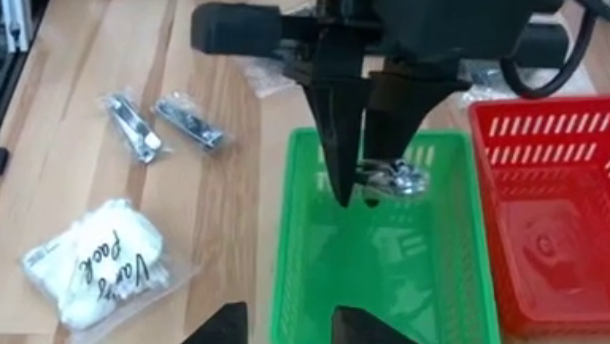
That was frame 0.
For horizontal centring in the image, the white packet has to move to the right.
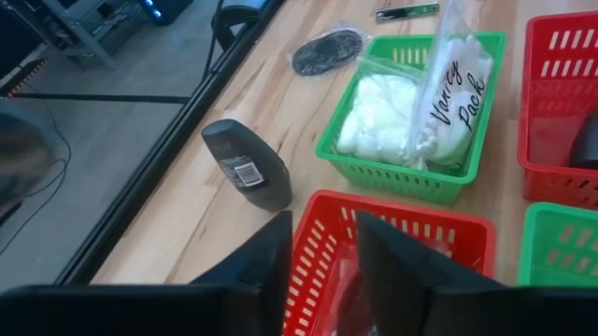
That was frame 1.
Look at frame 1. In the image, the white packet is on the right.
